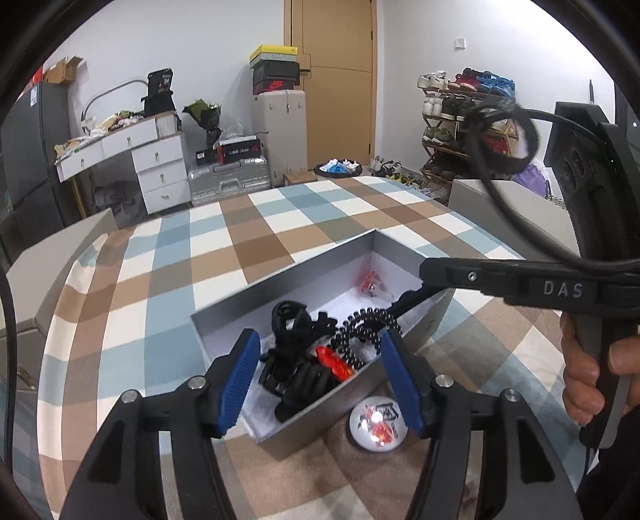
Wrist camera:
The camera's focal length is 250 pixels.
the spot at [380, 187] depth (from camera) (meters): 0.522
depth at the spot at [282, 454] (meters): 0.120
the spot at [337, 347] z distance from camera (meters): 0.178
foreground pick, the spot at [243, 210] vs the spot at [370, 67]: spot at [243, 210]
the spot at [249, 189] distance from viewpoint (meters): 1.328
the spot at [375, 265] z distance from camera (meters): 0.244
